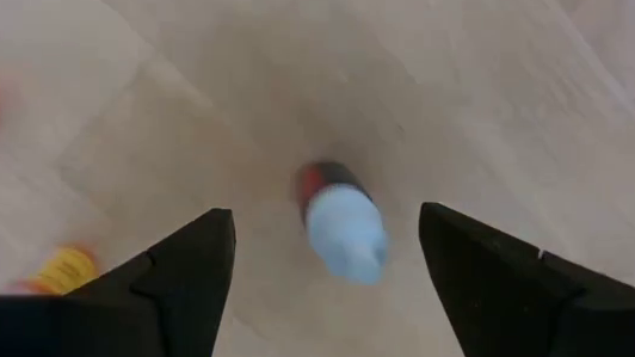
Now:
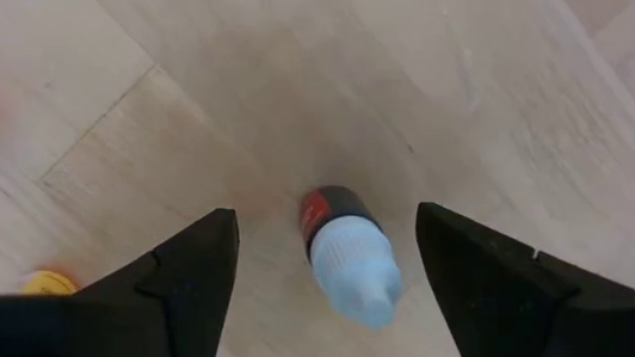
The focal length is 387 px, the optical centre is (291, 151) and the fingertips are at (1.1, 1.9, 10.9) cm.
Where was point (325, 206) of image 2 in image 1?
[320, 181]
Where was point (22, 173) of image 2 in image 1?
[36, 159]
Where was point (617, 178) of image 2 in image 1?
[596, 147]
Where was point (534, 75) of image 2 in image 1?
[517, 56]
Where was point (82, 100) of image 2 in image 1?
[89, 88]
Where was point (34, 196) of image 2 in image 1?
[49, 179]
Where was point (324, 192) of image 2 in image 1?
[318, 168]
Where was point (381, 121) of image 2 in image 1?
[371, 101]
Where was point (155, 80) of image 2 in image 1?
[156, 68]
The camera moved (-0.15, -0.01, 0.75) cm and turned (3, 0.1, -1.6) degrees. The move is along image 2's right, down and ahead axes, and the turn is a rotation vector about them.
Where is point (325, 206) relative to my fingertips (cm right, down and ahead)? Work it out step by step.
In image 1: (320, 181)
Lens distortion: small
With the camera's turn undone = (320, 181) rotated by (-3, -0.1, 1.6) degrees = (318, 202)
Parallax in x = 318 − 325 = -7 px, too small to triangulate
Depth ≈ 9.5 cm
Right of the camera = (x − centre x) × depth ÷ focal length = (325 − 291) × 9.5 ÷ 387 = 0.8 cm
Down from the camera = (y − centre y) × depth ÷ focal length = (206 − 151) × 9.5 ÷ 387 = 1.4 cm
Offset = (right, down, depth) − fingertips = (0.8, 1.4, 9.5) − (1.1, 1.9, 10.9) = (-0.3, -0.5, -1.4) cm
If I closed now, would that point be between the fingertips? yes
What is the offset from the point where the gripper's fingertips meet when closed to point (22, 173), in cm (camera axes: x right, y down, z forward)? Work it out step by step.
In image 1: (36, 159)
Lens distortion: small, but the point shifts too little to triangulate reliably
Depth ≈ 10.3 cm
Right of the camera = (x − centre x) × depth ÷ focal length = (22 − 291) × 10.3 ÷ 387 = -7.2 cm
Down from the camera = (y − centre y) × depth ÷ focal length = (173 − 151) × 10.3 ÷ 387 = 0.6 cm
Offset = (right, down, depth) − fingertips = (-7.2, 0.6, 10.3) − (1.1, 1.9, 10.9) = (-8.3, -1.3, -0.6) cm
If I closed now, would that point be between the fingertips? no
